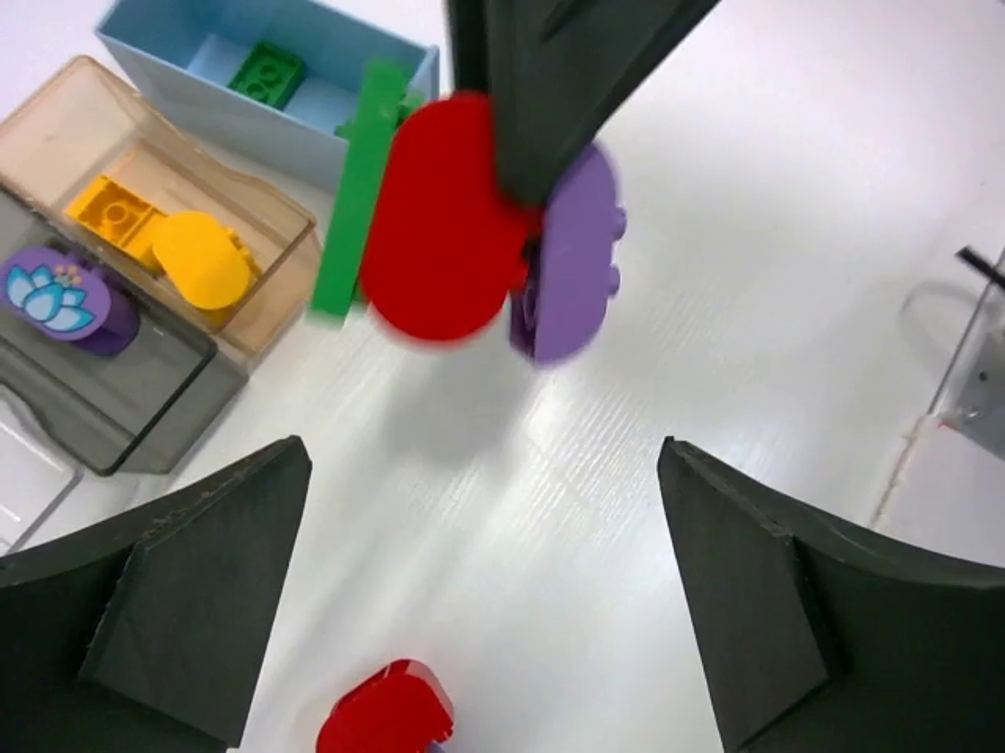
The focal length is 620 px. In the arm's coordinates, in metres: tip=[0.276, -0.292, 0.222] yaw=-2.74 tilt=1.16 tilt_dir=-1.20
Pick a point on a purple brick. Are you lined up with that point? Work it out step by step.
Purple brick: at (60, 298)
Going straight down, the gripper lands at: (468, 514)
Error right in the image ≈ -0.220 m
Error up in the image ≈ 0.110 m
Image right, in the arm's axes = (cos(yaw), sin(yaw)) = (cos(-2.74), sin(-2.74)) = (-0.920, -0.391)
Image up, in the arm's axes = (-sin(yaw), cos(yaw)) = (0.391, -0.920)
Move = error right · image right + error up · image up = -0.220 · (-0.920, -0.391) + 0.110 · (0.391, -0.920) = (0.245, -0.015) m
Target = tip + move = (0.276, -0.292) + (0.245, -0.015) = (0.521, -0.307) m
Distance to move = √(0.245² + (-0.015)²) = 0.245 m
Lined up (within 0.02 m)? 0.245 ≥ 0.02, so no
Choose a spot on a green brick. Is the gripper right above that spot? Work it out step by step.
Green brick: at (267, 71)
Going straight down, the gripper lands at: (468, 514)
Error right in the image ≈ -0.132 m
Error up in the image ≈ 0.275 m
Image right, in the arm's axes = (cos(yaw), sin(yaw)) = (cos(-2.74), sin(-2.74)) = (-0.920, -0.391)
Image up, in the arm's axes = (-sin(yaw), cos(yaw)) = (0.391, -0.920)
Move = error right · image right + error up · image up = -0.132 · (-0.920, -0.391) + 0.275 · (0.391, -0.920) = (0.229, -0.201) m
Target = tip + move = (0.276, -0.292) + (0.229, -0.201) = (0.505, -0.493) m
Distance to move = √(0.229² + (-0.201)²) = 0.305 m
Lined up (within 0.02 m)? 0.305 ≥ 0.02, so no
